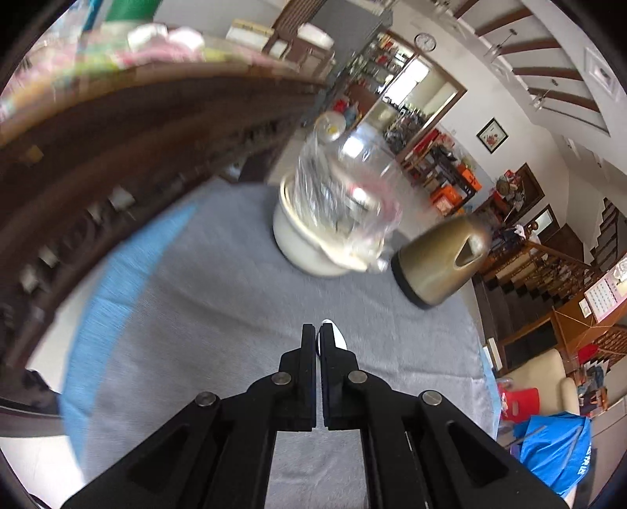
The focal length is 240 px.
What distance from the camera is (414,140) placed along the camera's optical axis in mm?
3552

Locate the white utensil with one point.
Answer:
(339, 340)

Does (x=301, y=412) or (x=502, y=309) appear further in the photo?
(x=502, y=309)

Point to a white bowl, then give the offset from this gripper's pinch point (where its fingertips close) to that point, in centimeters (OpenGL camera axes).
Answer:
(309,250), offset (-0.5, 5.9, -19.4)

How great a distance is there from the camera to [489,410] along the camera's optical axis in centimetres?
39.0

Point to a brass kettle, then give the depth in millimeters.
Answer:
(438, 262), 409 millimeters

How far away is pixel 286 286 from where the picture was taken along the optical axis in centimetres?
32.2

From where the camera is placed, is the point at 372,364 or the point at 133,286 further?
the point at 372,364

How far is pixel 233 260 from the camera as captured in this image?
0.979 ft

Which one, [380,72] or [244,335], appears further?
[380,72]

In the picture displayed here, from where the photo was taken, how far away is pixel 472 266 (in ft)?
1.29

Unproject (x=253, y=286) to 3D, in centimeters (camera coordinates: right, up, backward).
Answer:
(-7.4, -2.2, -29.5)

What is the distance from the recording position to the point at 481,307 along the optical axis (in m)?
2.30

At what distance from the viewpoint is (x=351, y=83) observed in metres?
2.96

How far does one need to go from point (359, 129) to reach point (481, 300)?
3.31 m

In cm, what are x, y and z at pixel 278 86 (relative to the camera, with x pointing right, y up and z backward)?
(-6.9, 35.9, -37.1)

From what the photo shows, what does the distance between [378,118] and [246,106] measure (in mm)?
4401

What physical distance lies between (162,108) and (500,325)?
118.20 inches

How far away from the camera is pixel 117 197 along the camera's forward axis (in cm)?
20.8

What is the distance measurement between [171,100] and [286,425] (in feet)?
0.97
